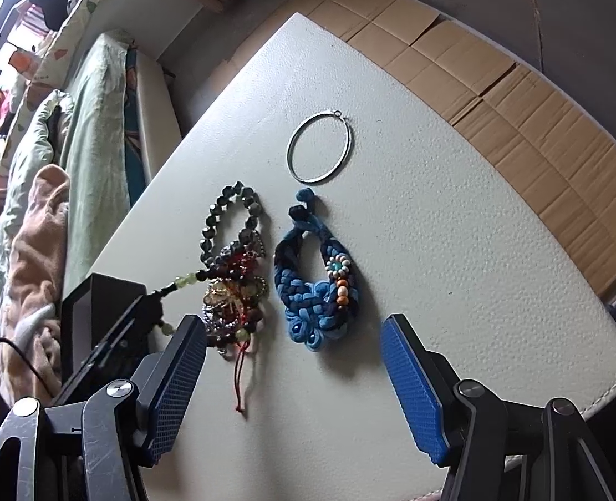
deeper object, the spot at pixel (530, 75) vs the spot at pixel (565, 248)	The spot at pixel (530, 75).
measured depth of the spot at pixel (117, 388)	3 in.
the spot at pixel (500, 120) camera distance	21 in.
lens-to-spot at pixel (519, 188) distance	20 in.
